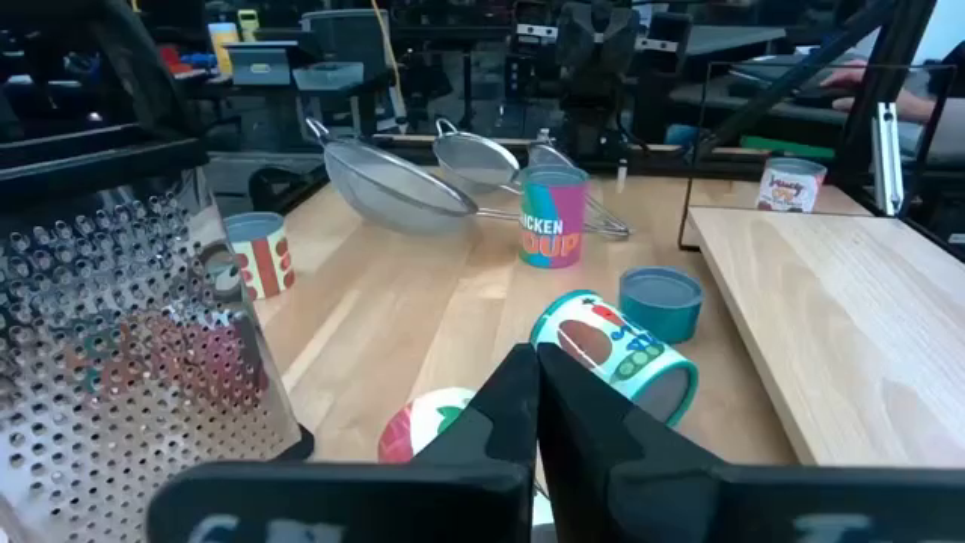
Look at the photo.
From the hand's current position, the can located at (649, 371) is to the right.
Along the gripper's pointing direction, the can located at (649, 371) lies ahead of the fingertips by 0.129 m.
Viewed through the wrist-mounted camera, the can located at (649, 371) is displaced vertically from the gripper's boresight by 0.080 m down.
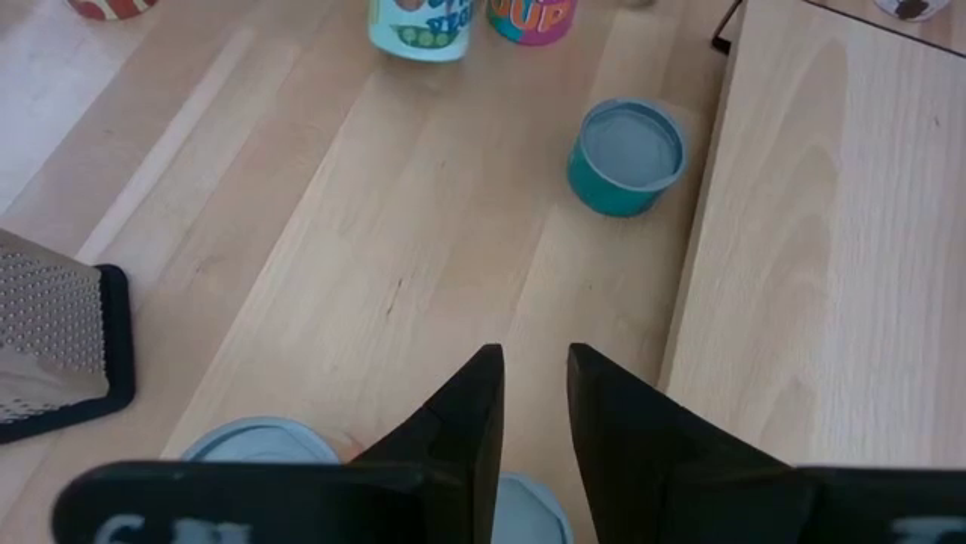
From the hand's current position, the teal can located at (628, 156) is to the right.
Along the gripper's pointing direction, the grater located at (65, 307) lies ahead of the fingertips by 0.102 m.
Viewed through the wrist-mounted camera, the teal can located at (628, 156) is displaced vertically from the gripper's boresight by 0.024 m up.
